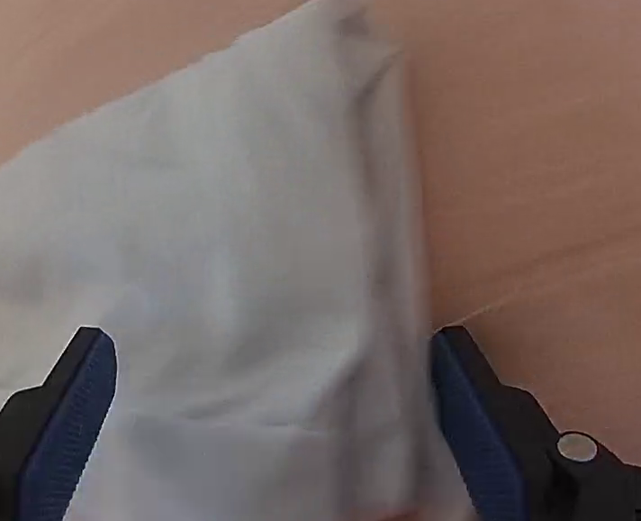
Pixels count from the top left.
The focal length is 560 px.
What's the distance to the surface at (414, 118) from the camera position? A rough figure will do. The surface at (414, 118) lies at roughly 13 cm from the camera.
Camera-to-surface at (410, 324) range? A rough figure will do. From the lens, the surface at (410, 324) is about 12 cm away.
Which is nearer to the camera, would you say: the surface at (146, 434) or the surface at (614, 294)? Between the surface at (146, 434) and the surface at (614, 294), the one closer to the camera is the surface at (614, 294).
